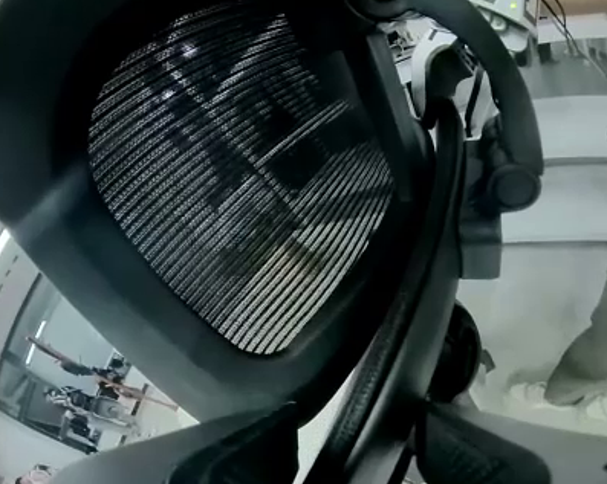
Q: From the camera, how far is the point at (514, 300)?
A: 31.8 inches
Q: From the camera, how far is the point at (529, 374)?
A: 22.6 inches
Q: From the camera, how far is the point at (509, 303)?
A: 32.3 inches
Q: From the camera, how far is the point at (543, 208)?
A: 30.6 inches
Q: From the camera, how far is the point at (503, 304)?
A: 33.1 inches
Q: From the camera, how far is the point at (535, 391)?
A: 20.1 inches
